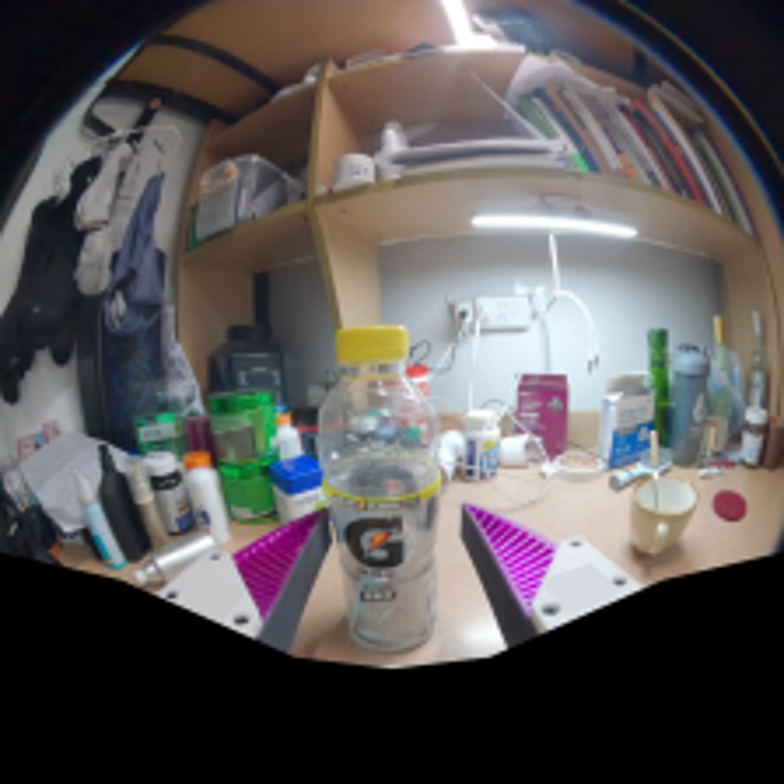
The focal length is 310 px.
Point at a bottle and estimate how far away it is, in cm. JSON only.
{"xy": [383, 491], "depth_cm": 13.7}
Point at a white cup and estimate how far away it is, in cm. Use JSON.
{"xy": [351, 169], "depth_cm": 36.4}
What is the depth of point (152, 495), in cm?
25.6
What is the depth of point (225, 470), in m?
0.348
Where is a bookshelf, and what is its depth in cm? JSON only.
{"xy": [229, 271], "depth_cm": 67.8}
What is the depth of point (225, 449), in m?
0.344
